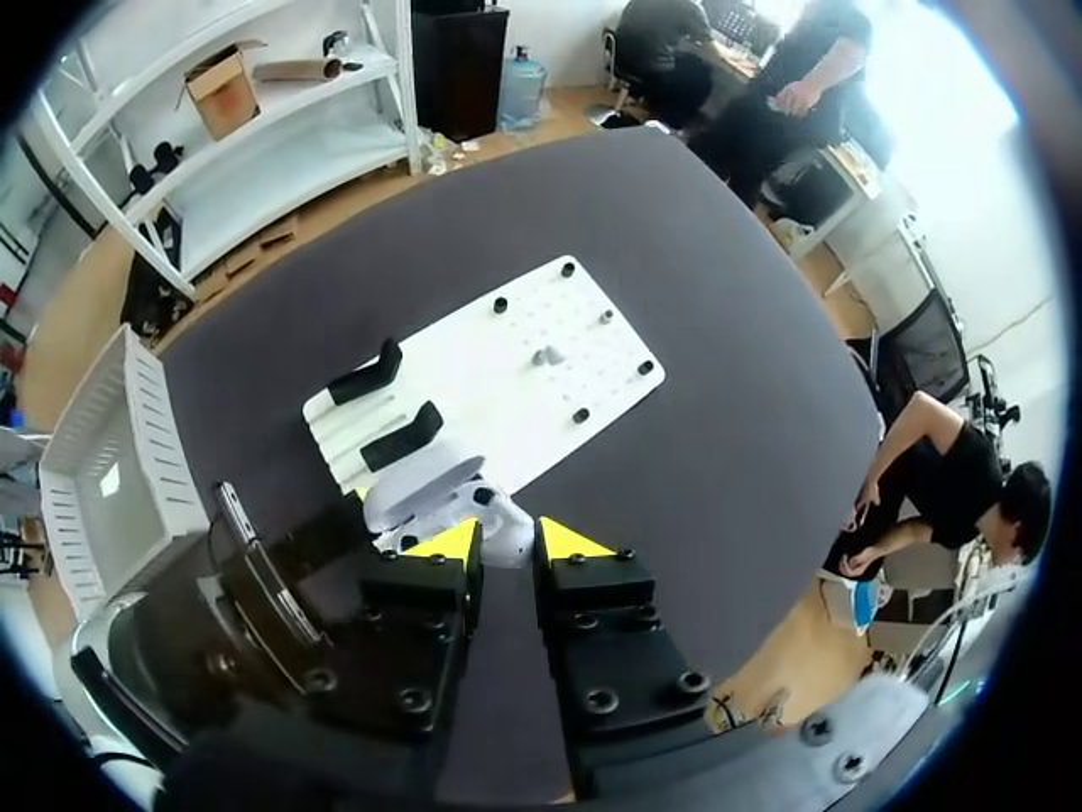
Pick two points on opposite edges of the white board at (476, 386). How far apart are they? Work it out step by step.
True size ≈ 15.9 cm
Edge pixels: (437, 322), (533, 480)
Size in pixels = sqrt((533 - 437)^2 + (480 - 322)^2) = 185 px
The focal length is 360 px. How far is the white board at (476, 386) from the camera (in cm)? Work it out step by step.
Depth = focal length * true size / size in pixels = 360 * 15.9 / 185 = 30.9 cm
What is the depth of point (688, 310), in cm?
35.6
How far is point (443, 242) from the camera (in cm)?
34.1
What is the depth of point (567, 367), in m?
0.312
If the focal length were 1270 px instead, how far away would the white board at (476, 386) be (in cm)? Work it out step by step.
Depth = focal length * true size / size in pixels = 1270 * 15.9 / 185 = 109.2 cm
